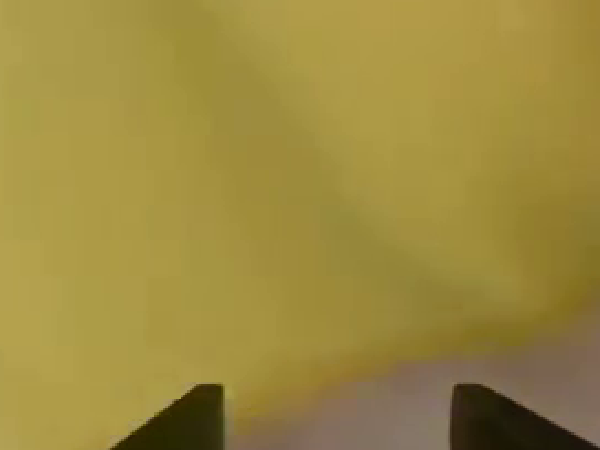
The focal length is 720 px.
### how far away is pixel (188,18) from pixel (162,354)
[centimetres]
7.5 centimetres

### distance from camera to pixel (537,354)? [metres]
Close to 0.148 metres.

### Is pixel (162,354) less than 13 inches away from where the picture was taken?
yes

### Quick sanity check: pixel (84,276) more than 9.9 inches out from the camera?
no

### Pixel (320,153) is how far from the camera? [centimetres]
I'd say 15.5 centimetres.

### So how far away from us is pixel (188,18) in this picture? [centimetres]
Estimated at 16.0 centimetres.

